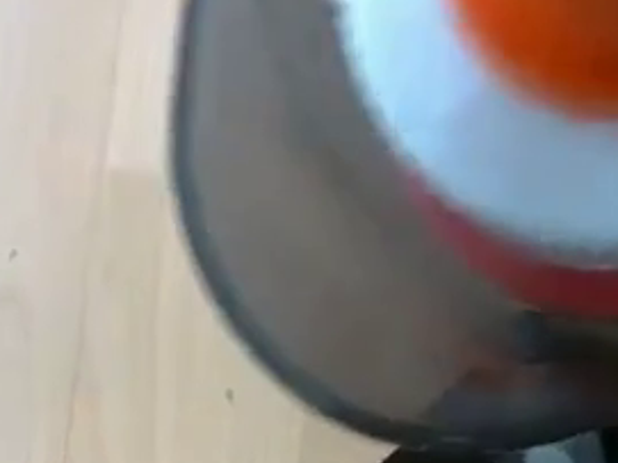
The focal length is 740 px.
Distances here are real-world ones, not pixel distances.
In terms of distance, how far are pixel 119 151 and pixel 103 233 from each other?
16 millimetres

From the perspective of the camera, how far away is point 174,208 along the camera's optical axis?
0.497 feet

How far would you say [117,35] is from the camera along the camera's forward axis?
15.9cm

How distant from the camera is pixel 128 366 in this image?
152 millimetres

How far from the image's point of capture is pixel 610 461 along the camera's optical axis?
88mm

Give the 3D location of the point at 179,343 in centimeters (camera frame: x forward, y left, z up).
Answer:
(14.9, 2.4, -2.2)

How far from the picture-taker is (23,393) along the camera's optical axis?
0.16 meters

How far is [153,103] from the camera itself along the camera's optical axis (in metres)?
0.15

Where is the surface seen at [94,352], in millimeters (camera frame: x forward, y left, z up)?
(155, 40, -24)

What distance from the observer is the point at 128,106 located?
0.513 feet

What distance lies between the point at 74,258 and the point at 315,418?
0.188ft

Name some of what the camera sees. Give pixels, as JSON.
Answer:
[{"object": "tray", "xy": [274, 311]}]

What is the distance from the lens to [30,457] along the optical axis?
0.516ft
